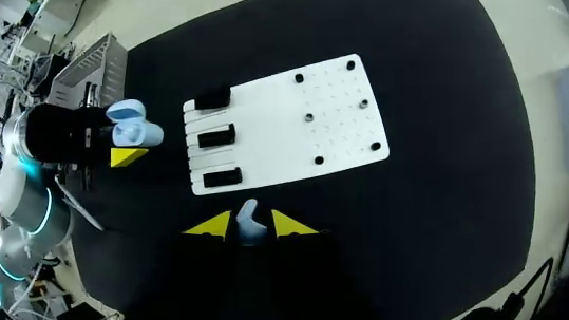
I'm about to grab the board. How wide is it, in cm?
15.9 centimetres.
Tell me which of the board and the box sits nearer to the lens.
The board.
Which is the more distant of the stands and the case?
The stands.
